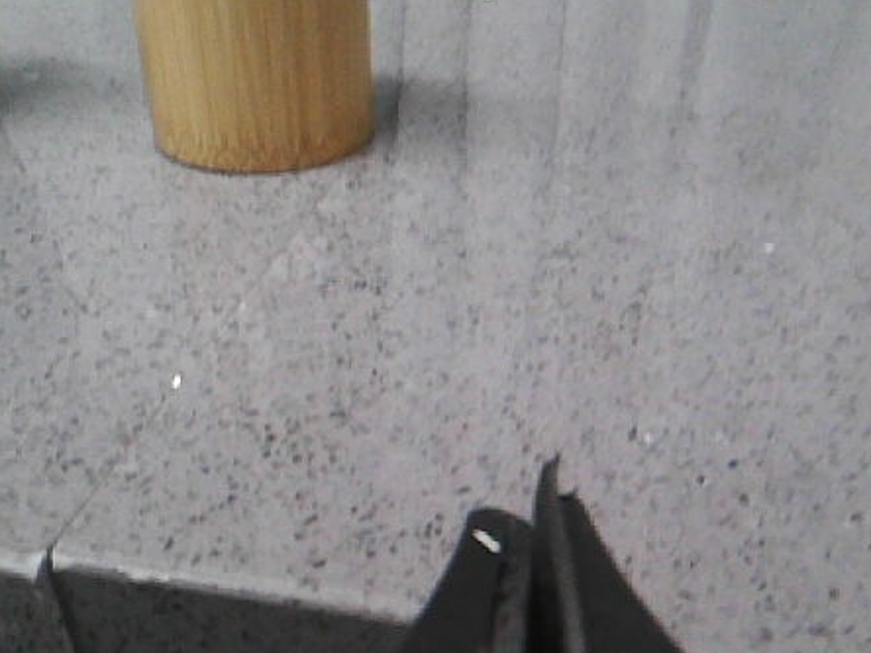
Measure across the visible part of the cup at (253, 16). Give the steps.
Real size ≈ 7.7 cm
Opposite edges: (136, 22), (368, 12)
Size in the image = √((368 − 136)² + (22 − 12)²) = 232 px
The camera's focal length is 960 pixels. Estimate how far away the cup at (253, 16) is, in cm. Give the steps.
Distance from the camera = focal length × real size ÷ size in the image = 960 × 7.7 ÷ 232 = 31.9 cm
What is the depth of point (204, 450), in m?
0.22
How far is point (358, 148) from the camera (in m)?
0.36
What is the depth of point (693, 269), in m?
0.30
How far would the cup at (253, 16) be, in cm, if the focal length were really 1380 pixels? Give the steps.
Distance from the camera = focal length × real size ÷ size in the image = 1380 × 7.7 ÷ 232 = 45.8 cm
